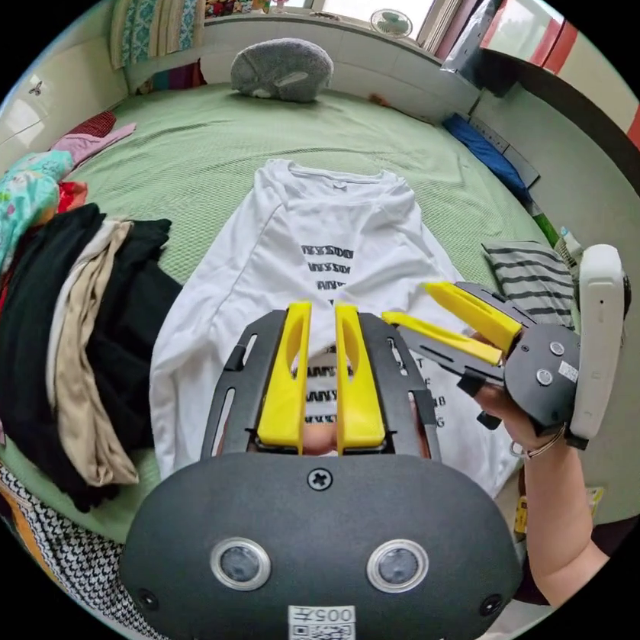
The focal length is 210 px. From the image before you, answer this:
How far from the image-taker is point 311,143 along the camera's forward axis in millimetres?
442

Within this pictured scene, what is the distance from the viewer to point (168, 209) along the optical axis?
27.8 cm

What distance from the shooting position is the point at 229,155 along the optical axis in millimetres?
362

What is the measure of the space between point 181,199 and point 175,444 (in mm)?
372

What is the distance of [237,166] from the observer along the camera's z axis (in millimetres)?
348

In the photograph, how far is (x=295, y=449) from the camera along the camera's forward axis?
6.3 centimetres

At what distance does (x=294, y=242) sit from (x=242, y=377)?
0.250 m

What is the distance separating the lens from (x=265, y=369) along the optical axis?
0.083m

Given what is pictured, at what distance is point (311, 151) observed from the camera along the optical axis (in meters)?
0.421

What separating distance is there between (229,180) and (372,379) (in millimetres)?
422

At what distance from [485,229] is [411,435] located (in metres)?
0.629

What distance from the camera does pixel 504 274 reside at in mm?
329

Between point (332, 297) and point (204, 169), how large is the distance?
37.5 cm

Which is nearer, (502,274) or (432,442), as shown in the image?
(432,442)

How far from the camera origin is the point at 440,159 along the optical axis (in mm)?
611

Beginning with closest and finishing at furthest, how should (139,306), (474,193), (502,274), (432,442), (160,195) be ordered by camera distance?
(432,442) < (139,306) < (160,195) < (502,274) < (474,193)

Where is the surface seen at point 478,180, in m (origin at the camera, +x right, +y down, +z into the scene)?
(0.659, -0.580, 0.621)

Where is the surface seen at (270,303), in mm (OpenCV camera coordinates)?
(-60, -19, 253)

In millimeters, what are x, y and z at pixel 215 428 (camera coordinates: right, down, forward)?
(-36, 38, 64)

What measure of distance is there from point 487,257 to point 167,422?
2.076ft

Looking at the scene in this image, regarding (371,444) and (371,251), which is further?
(371,251)

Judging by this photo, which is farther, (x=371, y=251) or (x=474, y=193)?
(x=474, y=193)

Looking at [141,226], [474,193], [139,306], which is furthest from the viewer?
[474,193]
